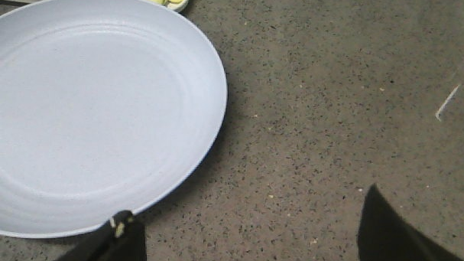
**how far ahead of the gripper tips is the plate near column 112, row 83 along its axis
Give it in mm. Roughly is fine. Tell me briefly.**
Approx. 224 mm.

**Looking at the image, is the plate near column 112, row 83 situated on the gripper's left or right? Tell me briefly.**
The plate near column 112, row 83? left.

